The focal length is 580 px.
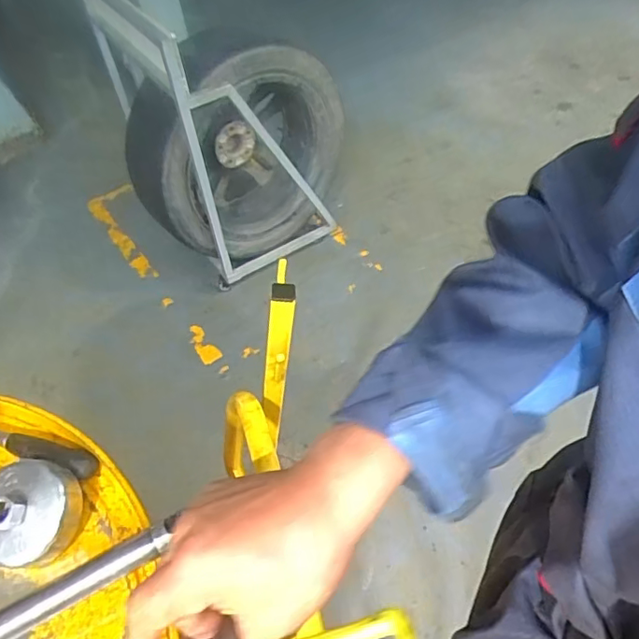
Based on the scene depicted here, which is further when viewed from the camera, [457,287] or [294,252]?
[294,252]

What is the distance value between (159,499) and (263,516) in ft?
4.412

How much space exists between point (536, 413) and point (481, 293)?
0.077m

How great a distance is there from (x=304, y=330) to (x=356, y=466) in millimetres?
1367

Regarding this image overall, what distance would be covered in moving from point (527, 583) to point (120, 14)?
4.964 ft

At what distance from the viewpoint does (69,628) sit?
0.407 m

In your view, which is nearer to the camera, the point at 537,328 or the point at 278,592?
the point at 278,592

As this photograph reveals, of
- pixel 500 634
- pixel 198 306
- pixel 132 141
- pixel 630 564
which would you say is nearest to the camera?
pixel 630 564

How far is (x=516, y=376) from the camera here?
0.305m

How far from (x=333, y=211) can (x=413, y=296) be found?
1.341 feet

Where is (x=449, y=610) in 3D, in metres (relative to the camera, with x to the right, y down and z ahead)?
(0.271, 0.605, 1.197)

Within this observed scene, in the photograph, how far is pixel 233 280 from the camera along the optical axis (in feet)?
5.812

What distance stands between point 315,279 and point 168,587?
1.514 m

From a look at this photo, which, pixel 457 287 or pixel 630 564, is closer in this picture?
pixel 630 564

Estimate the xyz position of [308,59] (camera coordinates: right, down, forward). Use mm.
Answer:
(-30, -715, 1581)

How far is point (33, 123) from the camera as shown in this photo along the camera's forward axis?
213.9cm

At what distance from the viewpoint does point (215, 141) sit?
161.7 centimetres

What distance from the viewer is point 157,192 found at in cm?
149.5

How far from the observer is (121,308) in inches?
69.30

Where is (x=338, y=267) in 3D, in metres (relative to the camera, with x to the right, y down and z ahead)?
(0.060, -0.162, 1.797)

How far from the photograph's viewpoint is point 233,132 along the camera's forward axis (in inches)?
64.08

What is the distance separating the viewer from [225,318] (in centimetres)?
178.1

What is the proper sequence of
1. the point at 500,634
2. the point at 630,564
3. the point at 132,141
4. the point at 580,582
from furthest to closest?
the point at 132,141
the point at 500,634
the point at 580,582
the point at 630,564
